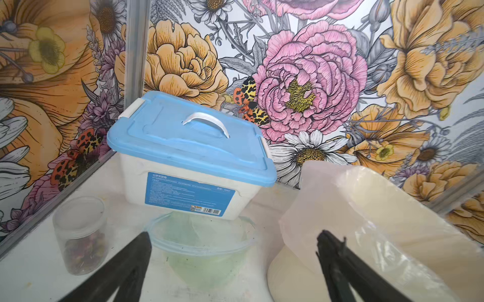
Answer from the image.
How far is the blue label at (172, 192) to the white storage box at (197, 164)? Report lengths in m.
0.103
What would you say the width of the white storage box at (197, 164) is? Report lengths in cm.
31.0
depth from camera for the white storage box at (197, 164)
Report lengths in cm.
30.2
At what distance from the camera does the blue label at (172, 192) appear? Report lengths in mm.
355
